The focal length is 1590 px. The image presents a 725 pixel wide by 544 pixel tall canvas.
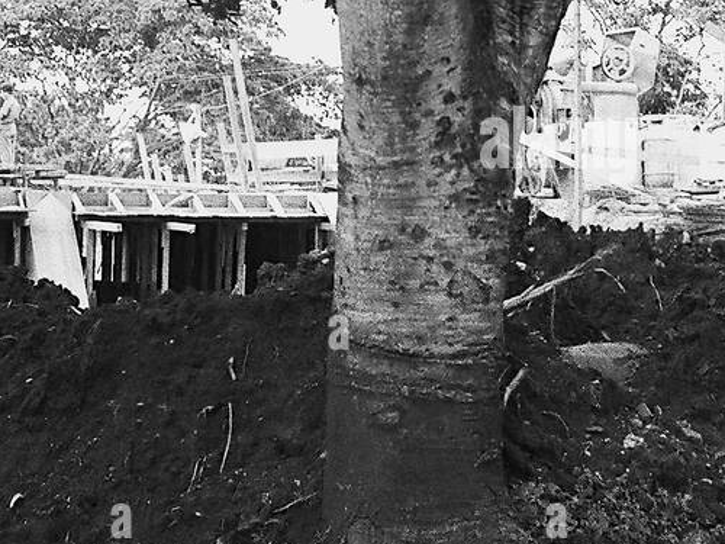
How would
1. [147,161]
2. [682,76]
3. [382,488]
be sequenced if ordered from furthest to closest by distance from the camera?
[682,76] > [147,161] > [382,488]

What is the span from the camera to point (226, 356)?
754 centimetres

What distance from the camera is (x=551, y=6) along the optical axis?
6.55 m

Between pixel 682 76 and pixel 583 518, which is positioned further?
pixel 682 76

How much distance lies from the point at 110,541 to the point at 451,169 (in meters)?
2.05

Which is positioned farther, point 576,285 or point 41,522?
point 576,285

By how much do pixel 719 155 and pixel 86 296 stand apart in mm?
11925

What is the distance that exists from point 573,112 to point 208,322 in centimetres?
1588

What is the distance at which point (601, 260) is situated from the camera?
8875 millimetres

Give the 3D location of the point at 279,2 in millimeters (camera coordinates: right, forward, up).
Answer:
(-579, 11250, 1893)

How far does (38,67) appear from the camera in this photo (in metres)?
47.7

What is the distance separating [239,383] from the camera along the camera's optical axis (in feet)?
24.2

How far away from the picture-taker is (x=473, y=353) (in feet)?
20.3

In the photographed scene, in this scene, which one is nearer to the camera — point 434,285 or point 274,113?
point 434,285

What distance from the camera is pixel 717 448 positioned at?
7157 mm

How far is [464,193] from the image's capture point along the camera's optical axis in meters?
6.16

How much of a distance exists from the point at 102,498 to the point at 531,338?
2.11m

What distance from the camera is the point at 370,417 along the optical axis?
616 cm

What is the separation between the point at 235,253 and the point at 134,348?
79.3 ft

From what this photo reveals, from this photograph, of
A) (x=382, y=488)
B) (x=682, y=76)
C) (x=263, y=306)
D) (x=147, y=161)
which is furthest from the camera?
(x=682, y=76)

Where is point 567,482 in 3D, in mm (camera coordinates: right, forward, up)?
(842, 6521, -865)

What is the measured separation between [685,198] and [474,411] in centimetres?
1482

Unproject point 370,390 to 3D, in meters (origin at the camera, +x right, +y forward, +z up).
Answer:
(0.03, 6.19, -0.46)
